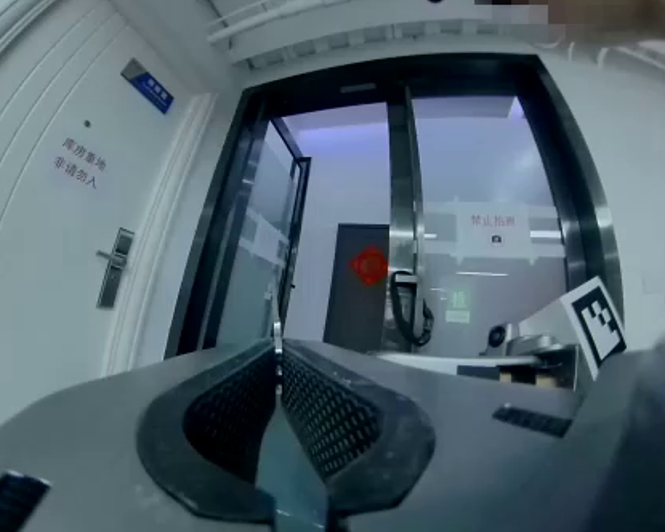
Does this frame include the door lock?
Yes
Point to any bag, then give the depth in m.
Not in frame
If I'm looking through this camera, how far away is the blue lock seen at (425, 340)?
Not in view
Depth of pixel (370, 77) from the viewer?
1.27 m
